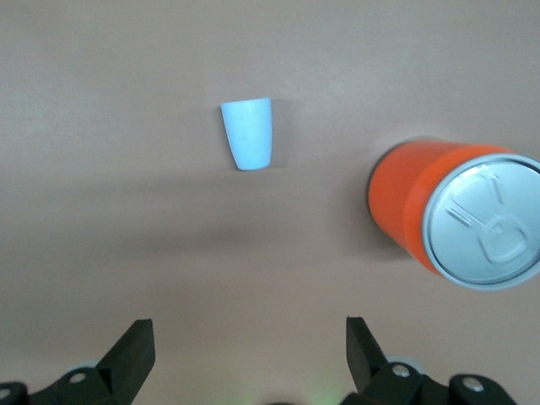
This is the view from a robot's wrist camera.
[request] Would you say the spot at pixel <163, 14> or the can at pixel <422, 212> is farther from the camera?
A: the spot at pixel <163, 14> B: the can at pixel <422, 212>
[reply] A
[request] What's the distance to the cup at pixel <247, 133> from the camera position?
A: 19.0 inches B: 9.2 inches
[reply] A
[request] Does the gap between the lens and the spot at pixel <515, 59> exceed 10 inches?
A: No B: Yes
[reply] B
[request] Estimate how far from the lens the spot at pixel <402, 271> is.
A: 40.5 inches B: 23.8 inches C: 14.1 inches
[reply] B
